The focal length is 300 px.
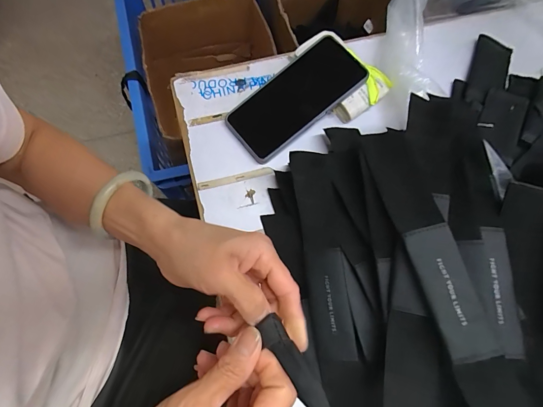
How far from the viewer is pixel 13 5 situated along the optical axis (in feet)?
5.027

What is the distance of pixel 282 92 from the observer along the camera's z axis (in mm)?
387

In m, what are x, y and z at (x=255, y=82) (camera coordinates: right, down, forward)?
(-0.022, -0.155, 0.397)

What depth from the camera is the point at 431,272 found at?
252mm

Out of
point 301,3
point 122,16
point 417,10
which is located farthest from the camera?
point 301,3

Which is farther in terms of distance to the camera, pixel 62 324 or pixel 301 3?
pixel 301 3

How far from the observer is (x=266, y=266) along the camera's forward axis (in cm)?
22.1

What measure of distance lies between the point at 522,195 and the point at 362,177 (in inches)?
5.07

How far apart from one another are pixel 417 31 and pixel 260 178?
0.878ft

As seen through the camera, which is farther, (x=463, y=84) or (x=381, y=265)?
(x=463, y=84)

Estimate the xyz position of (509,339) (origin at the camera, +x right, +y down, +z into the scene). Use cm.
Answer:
(18.8, 10.9, 24.7)

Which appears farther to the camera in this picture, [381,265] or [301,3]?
[301,3]

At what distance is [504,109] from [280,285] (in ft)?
1.233

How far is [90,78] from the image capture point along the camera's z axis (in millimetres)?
1240

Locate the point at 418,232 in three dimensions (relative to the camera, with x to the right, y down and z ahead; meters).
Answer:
(0.122, 0.025, 0.260)

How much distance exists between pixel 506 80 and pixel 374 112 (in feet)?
0.615

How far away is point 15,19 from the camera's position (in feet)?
4.980

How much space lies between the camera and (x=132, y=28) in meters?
0.760

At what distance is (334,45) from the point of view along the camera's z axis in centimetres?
38.0

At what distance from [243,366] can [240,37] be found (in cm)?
89.5

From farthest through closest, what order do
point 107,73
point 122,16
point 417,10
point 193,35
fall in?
point 107,73 > point 193,35 > point 122,16 > point 417,10

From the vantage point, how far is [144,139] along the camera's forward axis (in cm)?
66.5

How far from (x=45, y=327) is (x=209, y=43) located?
0.888m
